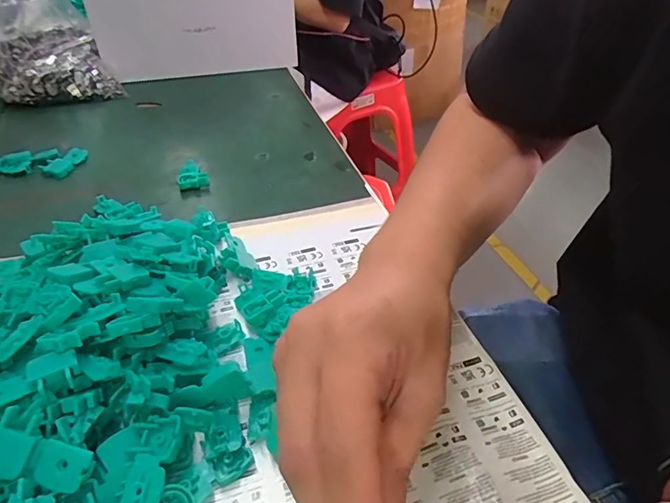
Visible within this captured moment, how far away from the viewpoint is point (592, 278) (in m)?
0.376

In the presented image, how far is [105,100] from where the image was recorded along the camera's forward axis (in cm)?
58.7

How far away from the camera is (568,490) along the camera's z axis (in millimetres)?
233

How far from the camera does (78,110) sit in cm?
57.6

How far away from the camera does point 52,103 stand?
57.1 centimetres

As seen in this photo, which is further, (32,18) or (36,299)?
(32,18)

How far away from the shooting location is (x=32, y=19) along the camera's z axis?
0.587m

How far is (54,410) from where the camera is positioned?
0.733ft

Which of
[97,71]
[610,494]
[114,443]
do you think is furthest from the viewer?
[97,71]

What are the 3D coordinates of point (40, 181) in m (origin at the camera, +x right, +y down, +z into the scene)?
(-0.267, -0.064, 0.443)

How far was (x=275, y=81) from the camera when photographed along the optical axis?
2.060 feet

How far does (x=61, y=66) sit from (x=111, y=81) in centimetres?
5.3

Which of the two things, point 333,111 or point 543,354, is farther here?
point 333,111

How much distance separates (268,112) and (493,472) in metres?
0.451

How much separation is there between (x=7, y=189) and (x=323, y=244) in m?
0.291

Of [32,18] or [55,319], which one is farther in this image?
[32,18]

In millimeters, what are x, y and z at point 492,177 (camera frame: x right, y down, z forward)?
(110, -52, 325)

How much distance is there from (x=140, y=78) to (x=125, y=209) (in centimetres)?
30.9

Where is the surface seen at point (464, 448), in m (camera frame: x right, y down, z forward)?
(0.066, 0.100, 0.245)

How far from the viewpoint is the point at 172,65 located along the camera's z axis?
2.043ft

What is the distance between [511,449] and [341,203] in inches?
9.42

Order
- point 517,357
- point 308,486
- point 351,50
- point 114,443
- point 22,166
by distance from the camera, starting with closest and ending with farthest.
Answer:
point 308,486
point 114,443
point 517,357
point 22,166
point 351,50

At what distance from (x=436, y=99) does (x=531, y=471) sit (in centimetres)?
194.2
